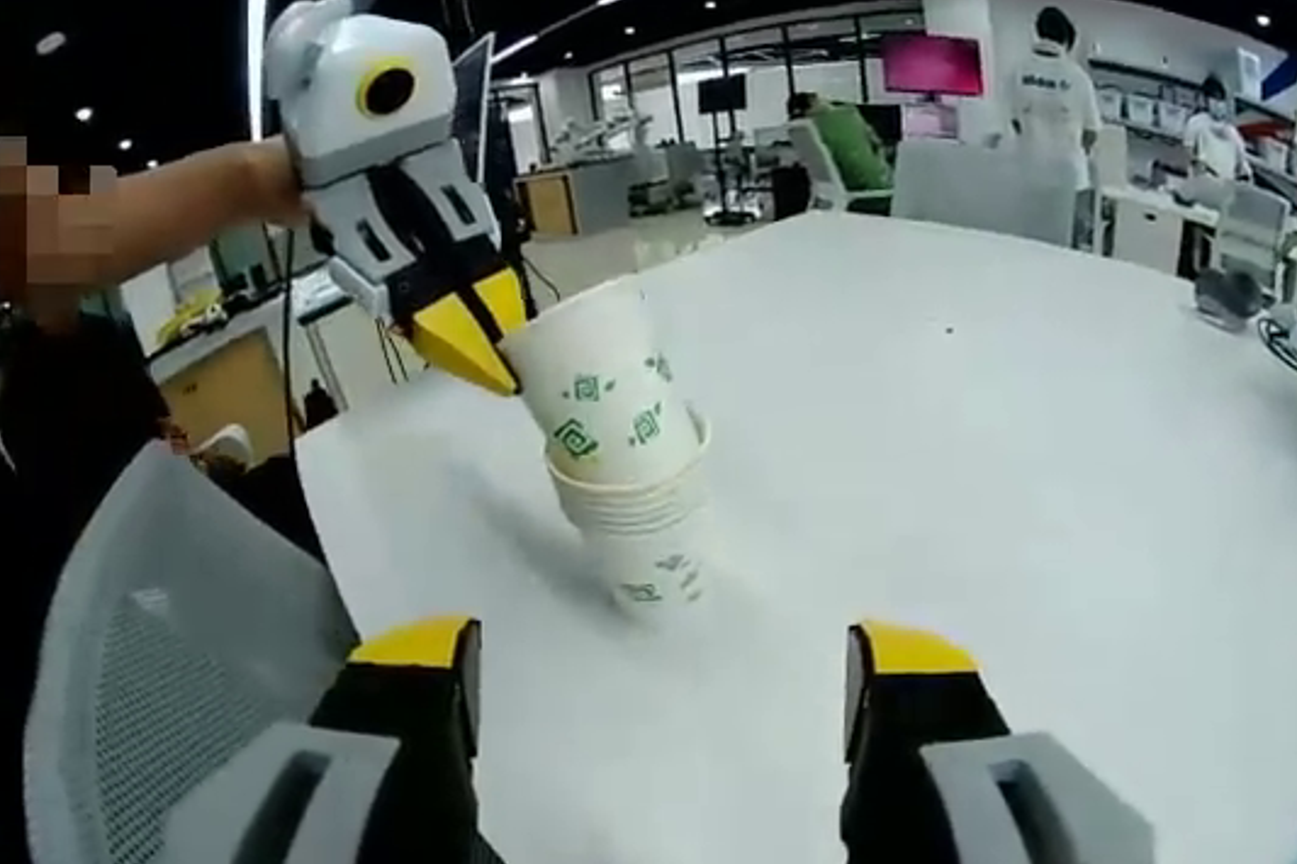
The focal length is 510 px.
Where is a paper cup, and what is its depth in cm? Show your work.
Position in the image: (594, 373)
Edge pixels: (564, 303), (639, 480)
Size in pixels = sqrt((639 - 564)^2 + (480 - 303)^2) = 192 px
Physical size: about 7.4 cm
Distance from the camera = focal length * physical size / size in pixels = 510 * 7.4 / 192 = 19.7 cm
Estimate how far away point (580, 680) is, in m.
0.23
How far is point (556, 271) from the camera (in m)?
3.90
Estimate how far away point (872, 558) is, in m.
0.27
